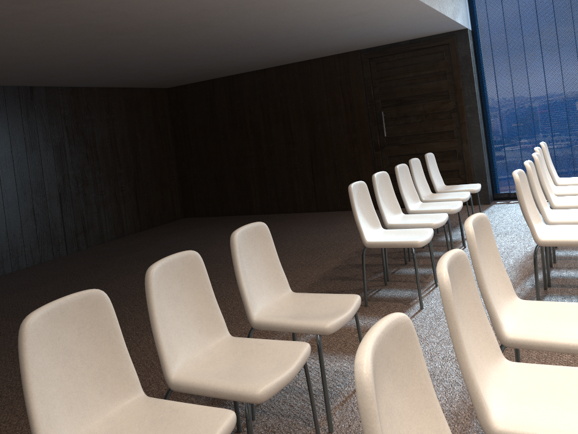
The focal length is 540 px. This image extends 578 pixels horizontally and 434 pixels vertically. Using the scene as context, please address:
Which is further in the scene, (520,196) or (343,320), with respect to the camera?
(520,196)

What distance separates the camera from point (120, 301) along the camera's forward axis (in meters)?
5.13

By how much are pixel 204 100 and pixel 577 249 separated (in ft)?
21.5

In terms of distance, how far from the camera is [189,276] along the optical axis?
2.45 m

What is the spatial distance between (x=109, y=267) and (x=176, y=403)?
16.4 ft

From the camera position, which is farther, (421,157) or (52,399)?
(421,157)

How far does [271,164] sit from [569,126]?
4474mm

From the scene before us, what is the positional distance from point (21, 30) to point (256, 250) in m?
2.87

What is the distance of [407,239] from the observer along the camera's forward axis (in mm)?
3992

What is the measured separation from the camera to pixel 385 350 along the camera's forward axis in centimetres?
129

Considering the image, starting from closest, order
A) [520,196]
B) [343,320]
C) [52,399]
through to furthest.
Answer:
[52,399], [343,320], [520,196]

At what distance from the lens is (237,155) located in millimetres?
9334

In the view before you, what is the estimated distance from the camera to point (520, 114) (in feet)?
23.8

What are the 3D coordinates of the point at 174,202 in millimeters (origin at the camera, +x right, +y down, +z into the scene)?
(-2111, -265, 9939)

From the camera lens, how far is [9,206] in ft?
23.3

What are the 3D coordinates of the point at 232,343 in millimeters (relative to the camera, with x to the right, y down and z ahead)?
(-252, 549, 2474)

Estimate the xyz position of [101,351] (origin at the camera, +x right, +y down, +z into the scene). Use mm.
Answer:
(-672, 474, 2002)

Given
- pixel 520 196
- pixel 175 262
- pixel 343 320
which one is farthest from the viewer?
pixel 520 196

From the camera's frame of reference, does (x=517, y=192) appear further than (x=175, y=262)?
Yes

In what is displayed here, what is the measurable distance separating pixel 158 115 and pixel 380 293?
6502 mm

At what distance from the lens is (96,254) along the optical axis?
301 inches

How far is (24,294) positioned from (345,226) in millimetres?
3907

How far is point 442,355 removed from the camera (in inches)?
126
